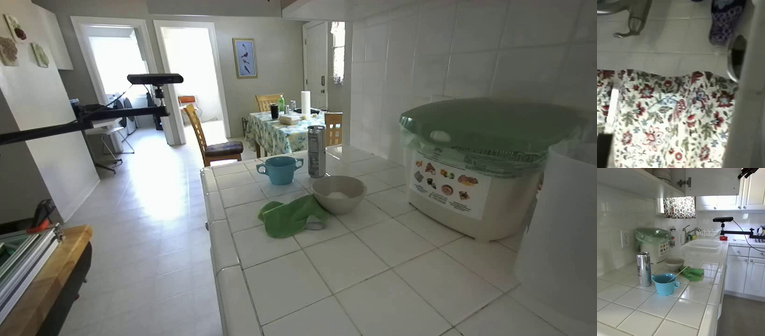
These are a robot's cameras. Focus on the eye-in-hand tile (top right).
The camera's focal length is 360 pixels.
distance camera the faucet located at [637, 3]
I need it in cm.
107.1
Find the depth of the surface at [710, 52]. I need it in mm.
1000
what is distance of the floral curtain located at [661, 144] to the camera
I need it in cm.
90.9
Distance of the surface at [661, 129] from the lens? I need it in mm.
934
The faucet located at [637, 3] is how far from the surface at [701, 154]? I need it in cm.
50.2
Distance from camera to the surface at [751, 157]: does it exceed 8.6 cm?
Yep
